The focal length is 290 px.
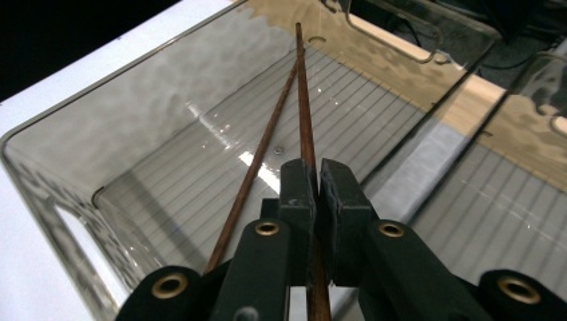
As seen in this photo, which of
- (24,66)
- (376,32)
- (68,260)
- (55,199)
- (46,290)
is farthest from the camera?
(24,66)

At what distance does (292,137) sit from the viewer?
0.232 metres

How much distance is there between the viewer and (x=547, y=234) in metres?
0.191

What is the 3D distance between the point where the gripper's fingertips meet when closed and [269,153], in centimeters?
11.5

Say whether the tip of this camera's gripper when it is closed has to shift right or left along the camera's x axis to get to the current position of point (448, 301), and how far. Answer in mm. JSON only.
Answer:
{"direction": "right", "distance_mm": 19}

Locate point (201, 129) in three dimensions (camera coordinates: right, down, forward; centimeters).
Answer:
(-6.8, -2.7, 24.2)

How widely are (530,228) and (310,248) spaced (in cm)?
19.8

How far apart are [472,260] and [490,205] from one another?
4.4 cm

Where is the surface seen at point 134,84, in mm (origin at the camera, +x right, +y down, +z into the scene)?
(-96, -50, 188)

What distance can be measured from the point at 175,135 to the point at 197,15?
16.2cm

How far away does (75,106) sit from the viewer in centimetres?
16.8

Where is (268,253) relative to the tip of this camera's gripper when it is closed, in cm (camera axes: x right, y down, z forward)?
(-1.2, 1.1, -5.1)

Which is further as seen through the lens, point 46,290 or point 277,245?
point 46,290

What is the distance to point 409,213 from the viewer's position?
0.652 feet

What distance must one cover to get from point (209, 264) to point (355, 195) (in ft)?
0.436

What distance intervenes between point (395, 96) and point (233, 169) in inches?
5.90

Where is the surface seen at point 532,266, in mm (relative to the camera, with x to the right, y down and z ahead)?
(157, 66, 181)

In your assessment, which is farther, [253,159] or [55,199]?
[253,159]

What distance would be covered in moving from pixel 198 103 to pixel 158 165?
0.059 meters

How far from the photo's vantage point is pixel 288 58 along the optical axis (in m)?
0.279

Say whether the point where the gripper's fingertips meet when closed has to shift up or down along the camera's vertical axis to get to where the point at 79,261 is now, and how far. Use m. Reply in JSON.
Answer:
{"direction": "down", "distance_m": 0.035}

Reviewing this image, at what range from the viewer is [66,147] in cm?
17.9

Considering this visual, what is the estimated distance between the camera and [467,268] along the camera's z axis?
18.2 centimetres

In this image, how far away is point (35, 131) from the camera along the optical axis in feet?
0.525

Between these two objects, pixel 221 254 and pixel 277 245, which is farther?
pixel 221 254

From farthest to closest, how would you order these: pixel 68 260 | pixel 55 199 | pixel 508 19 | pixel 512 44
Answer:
pixel 512 44 → pixel 508 19 → pixel 55 199 → pixel 68 260

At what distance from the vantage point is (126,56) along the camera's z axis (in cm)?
29.1
